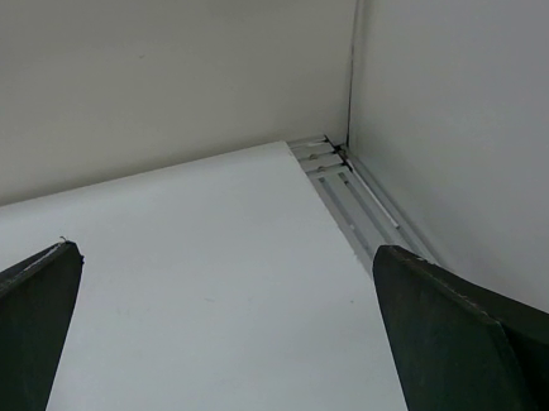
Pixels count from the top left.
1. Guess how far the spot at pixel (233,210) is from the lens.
That's 63.9 cm.
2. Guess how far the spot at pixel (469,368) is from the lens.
That's 9.5 cm.
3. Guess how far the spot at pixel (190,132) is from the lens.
That's 68.4 cm.
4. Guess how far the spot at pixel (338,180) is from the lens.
That's 71.0 cm.
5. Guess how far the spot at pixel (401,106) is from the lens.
That's 63.4 cm.
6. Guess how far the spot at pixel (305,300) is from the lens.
That's 54.4 cm.
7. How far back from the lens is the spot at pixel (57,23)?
About 52.1 cm.
